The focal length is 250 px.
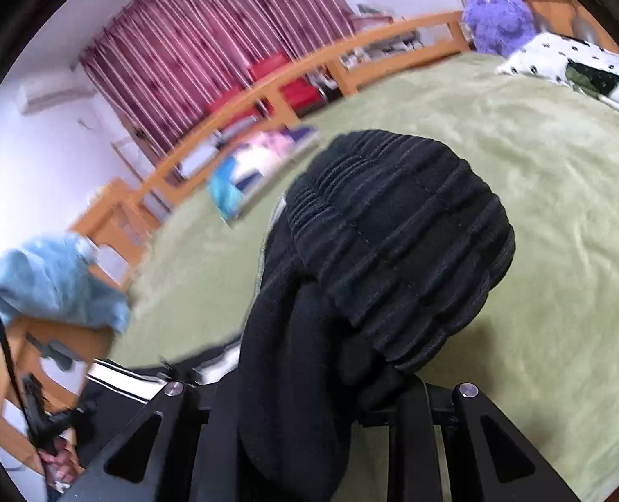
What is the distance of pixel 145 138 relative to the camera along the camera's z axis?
195.5 centimetres

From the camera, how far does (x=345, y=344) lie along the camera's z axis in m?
0.079

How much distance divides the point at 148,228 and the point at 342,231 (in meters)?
1.312

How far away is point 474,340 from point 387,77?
1.064 meters

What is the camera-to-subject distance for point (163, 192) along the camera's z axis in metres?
1.033

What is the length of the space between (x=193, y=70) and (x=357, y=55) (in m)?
1.429

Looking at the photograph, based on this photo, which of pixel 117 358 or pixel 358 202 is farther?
pixel 117 358

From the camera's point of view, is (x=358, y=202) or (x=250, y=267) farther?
(x=250, y=267)

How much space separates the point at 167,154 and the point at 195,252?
2054mm

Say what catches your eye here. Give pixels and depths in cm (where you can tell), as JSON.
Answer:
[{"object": "striped leg", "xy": [124, 383]}, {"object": "dotted pillow", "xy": [562, 62]}, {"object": "ribbed elastic waistband", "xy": [402, 246], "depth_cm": 7.1}]

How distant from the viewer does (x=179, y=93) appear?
5.752 feet

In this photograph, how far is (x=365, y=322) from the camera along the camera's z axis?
0.072 m

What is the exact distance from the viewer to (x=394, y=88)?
29.41 inches

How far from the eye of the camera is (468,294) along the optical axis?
0.067 meters

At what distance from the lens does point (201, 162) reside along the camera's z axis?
1.732m

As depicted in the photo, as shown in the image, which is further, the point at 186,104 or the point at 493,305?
the point at 186,104

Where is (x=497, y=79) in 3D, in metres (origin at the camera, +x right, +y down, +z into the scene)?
(0.558, -0.532, 0.469)

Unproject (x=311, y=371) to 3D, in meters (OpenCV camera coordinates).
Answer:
(0.000, 0.038, 0.073)
